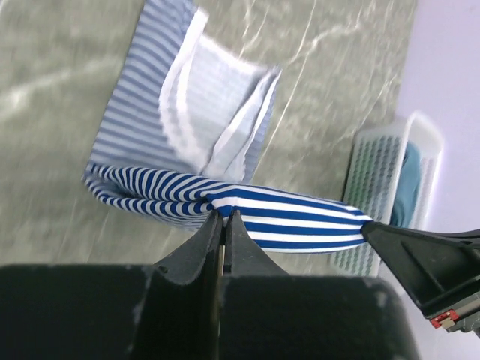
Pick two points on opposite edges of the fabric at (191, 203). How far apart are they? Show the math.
Real size ≈ 25.3 cm
Edges: (85, 183), (363, 237)
Apparent size = √((363 - 85)² + (237 - 183)²) = 283 px
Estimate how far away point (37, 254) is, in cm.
23.4
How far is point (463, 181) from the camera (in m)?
0.623
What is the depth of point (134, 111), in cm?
26.6
